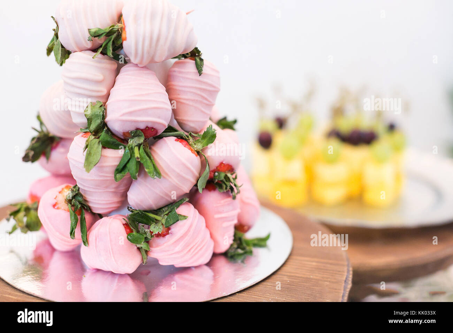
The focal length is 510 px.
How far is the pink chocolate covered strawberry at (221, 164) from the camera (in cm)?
37.5
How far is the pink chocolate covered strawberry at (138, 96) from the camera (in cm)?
33.1
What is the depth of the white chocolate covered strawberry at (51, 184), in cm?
41.9
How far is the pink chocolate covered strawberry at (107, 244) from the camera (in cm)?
35.3
